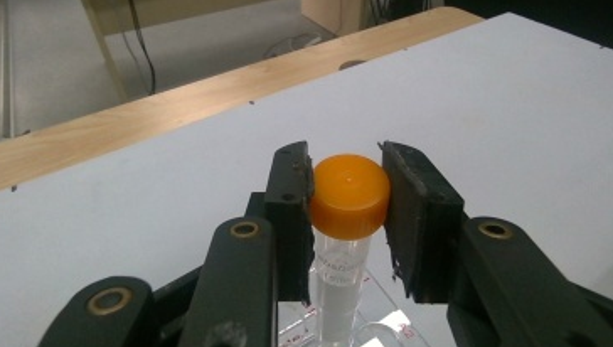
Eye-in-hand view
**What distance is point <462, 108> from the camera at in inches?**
13.3 inches.

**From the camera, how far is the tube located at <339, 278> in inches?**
3.9 inches.

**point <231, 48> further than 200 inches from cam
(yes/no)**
No.

